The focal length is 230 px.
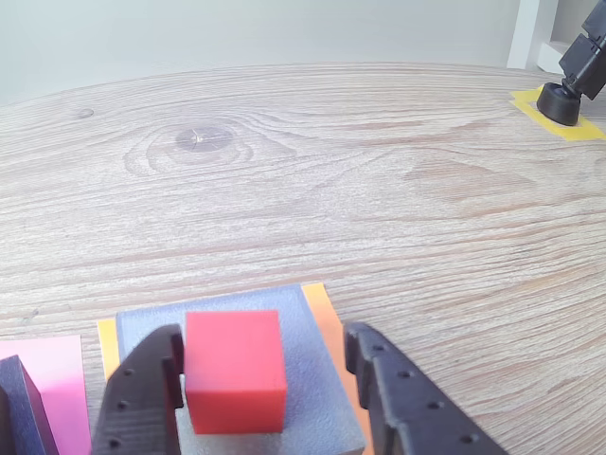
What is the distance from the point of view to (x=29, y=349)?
167mm

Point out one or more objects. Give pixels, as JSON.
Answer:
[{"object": "orange paper square", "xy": [327, 318]}, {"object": "counter", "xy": [330, 171]}, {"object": "grey slab", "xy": [312, 379]}, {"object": "tiny red cube", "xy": [235, 370]}]
